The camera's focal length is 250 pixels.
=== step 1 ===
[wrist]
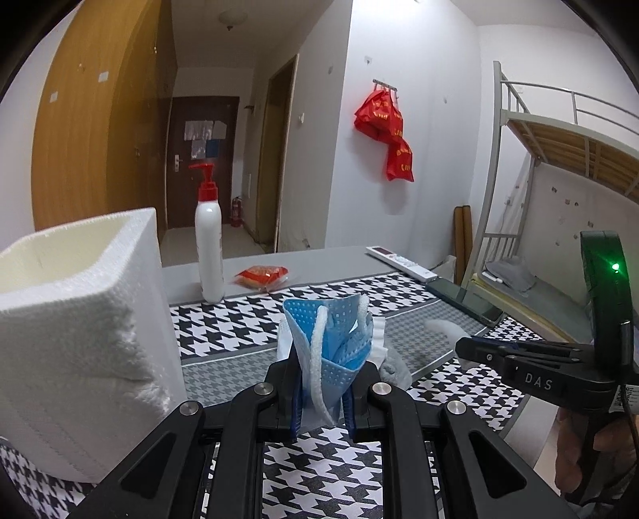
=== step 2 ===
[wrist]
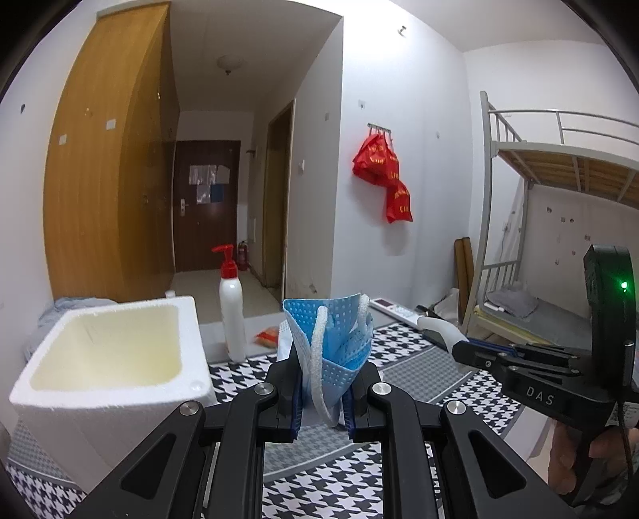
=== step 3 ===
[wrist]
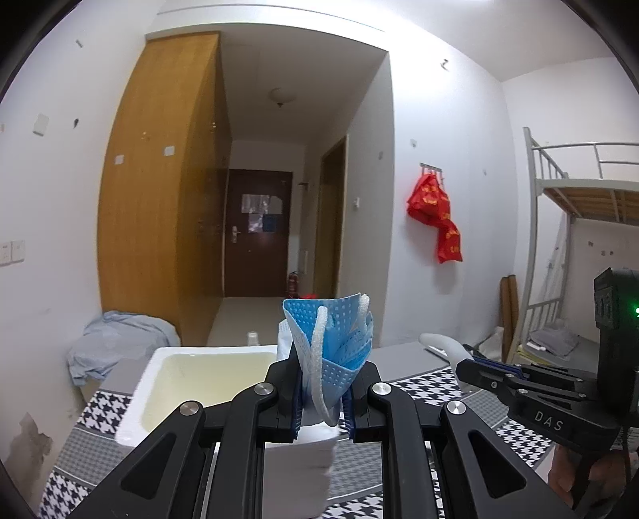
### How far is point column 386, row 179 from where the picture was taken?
148 cm

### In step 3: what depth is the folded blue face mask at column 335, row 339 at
8 cm

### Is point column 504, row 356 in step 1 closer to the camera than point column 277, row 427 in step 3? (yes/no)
no

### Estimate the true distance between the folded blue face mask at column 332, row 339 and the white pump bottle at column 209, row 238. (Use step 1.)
27 cm

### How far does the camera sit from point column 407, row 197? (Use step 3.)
143 cm

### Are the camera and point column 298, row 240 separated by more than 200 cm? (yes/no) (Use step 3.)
yes

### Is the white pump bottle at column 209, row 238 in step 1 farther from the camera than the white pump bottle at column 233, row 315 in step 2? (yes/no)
no

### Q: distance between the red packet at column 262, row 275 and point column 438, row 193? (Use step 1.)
190 cm

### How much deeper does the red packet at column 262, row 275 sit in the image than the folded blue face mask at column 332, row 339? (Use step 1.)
31 cm

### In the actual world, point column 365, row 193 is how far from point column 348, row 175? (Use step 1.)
18 cm

